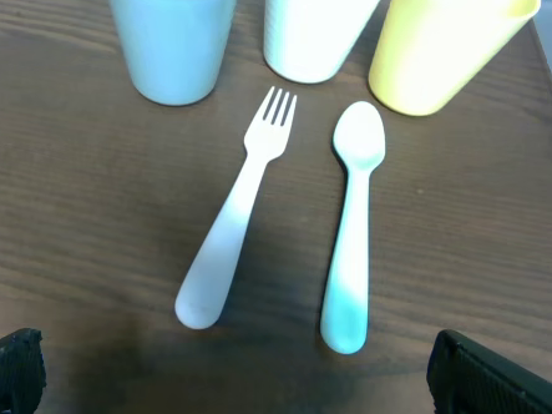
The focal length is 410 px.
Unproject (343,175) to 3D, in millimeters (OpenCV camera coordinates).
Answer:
(40, -19, 254)

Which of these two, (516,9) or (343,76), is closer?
(516,9)

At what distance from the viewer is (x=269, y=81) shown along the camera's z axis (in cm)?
28.6

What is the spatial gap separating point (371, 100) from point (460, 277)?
5.32 inches

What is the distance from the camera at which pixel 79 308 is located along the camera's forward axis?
0.18 m

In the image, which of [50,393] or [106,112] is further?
[106,112]

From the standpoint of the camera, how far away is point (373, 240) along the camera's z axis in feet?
0.77

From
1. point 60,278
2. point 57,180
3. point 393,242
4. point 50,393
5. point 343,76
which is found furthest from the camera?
point 343,76

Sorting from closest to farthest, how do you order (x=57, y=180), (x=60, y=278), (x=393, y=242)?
(x=60, y=278)
(x=57, y=180)
(x=393, y=242)

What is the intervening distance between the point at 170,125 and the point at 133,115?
0.94 inches

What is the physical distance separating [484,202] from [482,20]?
10.6 centimetres

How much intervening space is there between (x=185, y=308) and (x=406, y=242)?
0.424 feet

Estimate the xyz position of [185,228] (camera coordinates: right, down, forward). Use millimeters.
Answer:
(-49, 12, 212)

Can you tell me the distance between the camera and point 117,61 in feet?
0.88

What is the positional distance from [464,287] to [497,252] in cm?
3.5

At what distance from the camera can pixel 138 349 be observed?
0.577 feet

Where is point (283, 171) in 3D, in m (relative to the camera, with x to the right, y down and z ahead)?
(0.004, -0.021, 0.246)

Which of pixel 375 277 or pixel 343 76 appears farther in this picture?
pixel 343 76

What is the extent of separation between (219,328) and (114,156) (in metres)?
0.12

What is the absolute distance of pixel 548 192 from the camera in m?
0.28

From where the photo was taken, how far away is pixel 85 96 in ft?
0.81

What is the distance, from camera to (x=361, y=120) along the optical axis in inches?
10.56

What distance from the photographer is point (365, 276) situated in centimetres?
21.4
